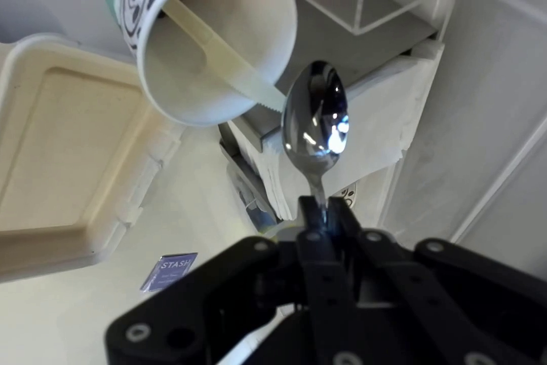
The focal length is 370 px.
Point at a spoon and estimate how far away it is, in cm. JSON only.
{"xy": [314, 121], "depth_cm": 17.9}
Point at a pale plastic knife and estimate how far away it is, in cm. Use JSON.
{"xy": [226, 58], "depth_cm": 21.7}
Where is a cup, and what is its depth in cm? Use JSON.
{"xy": [174, 86], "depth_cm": 21.5}
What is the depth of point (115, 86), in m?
0.287
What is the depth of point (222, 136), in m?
0.397
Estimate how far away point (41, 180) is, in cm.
32.0
